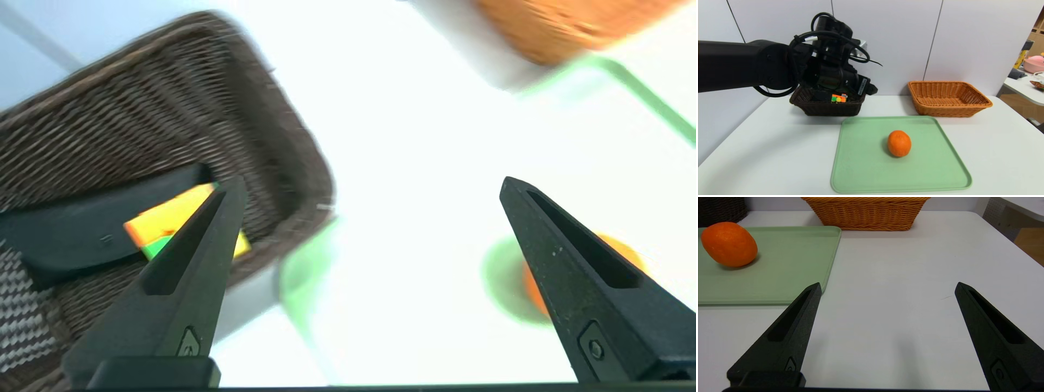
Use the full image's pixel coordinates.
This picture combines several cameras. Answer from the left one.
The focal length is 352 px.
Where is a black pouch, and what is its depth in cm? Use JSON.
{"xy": [82, 228], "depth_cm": 28.1}
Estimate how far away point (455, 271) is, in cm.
29.9
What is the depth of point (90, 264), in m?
0.279
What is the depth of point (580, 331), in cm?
8.3
